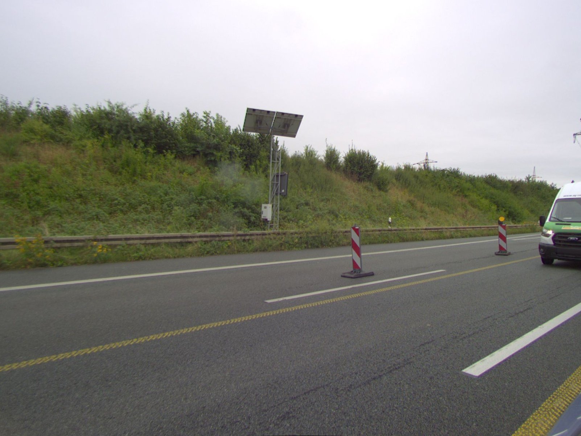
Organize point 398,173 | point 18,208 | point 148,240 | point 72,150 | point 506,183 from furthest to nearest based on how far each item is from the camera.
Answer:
1. point 506,183
2. point 398,173
3. point 72,150
4. point 18,208
5. point 148,240

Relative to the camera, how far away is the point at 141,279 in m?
8.12

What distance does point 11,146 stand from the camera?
1621 centimetres

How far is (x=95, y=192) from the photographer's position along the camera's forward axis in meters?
16.3

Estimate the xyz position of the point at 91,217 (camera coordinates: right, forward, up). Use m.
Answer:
(-7.97, 14.77, 0.04)

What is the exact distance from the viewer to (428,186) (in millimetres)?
39358

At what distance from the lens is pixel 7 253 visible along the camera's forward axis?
396 inches

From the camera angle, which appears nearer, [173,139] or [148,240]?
[148,240]

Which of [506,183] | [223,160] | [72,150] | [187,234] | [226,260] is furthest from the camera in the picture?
[506,183]

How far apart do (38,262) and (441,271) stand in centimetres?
1067

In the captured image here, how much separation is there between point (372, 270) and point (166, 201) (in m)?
11.3

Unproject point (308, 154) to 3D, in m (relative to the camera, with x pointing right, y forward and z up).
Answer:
(1.61, 31.98, 5.46)

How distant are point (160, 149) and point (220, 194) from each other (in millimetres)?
5226

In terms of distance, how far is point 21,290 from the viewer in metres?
6.95

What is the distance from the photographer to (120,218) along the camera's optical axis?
49.1ft

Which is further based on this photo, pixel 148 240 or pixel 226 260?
pixel 148 240

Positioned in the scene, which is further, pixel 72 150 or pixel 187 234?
pixel 72 150

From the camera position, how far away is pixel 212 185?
20113mm

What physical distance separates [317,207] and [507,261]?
12.7 meters

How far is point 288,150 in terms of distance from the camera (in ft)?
91.2

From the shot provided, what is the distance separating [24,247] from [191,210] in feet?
25.4

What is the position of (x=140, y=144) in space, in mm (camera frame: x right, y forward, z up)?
(-8154, 19926, 3840)

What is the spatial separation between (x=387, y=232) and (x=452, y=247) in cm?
444
